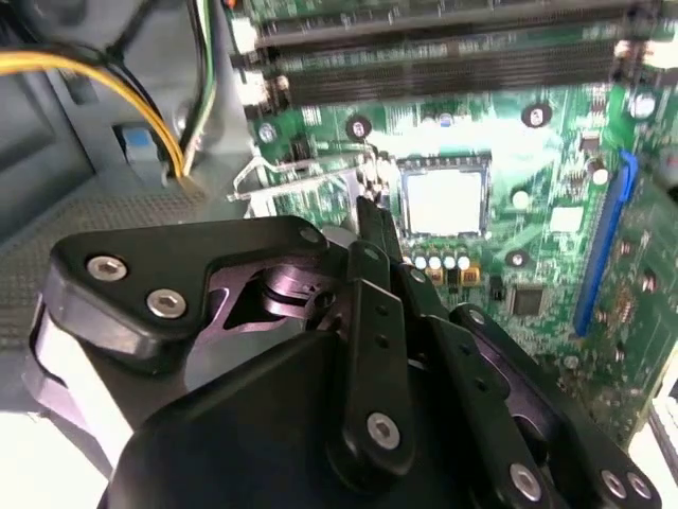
Could you estimate how far the surface at (178, 387) is from the camera, in cm?
7.0 centimetres

Distance of the surface at (290, 28) from the lens, in cm?
15.2 centimetres

Give me the range from the camera to the surface at (481, 329). Use cm.
11.7 centimetres

Compare the surface at (528, 28) with the surface at (391, 473): which one is closer to the camera?
the surface at (391, 473)

Camera-to-surface at (480, 294) range, in cm?
23.6 centimetres

depth from camera for the surface at (91, 353)
Use cm.
6.8 centimetres

How far apart are the surface at (391, 473) and the surface at (480, 294) in real space, point to point, in cm?
19.2 centimetres

I need the actual distance from the surface at (481, 329) to the surface at (528, 28), not the on-screen one. Use cm.
11.3 centimetres

